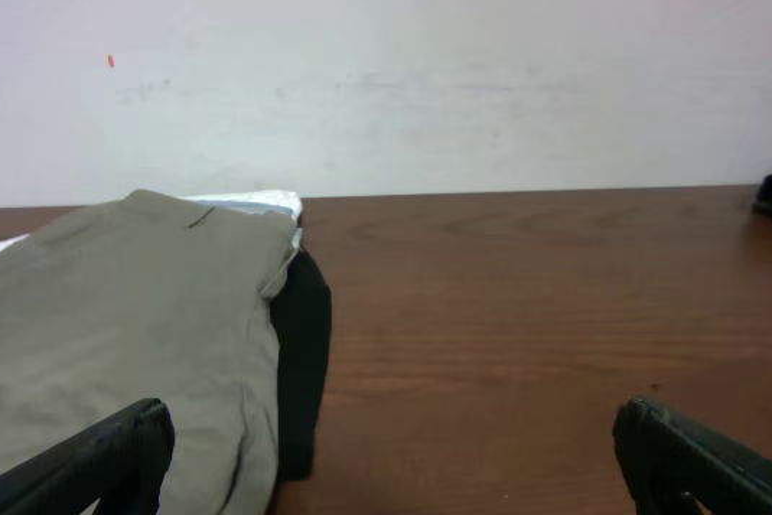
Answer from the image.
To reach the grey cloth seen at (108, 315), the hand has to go left.
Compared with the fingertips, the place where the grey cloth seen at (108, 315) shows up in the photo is higher.
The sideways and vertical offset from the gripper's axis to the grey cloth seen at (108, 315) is 22 cm left and 12 cm down.
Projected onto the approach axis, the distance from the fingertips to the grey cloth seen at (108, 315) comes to 23 cm.
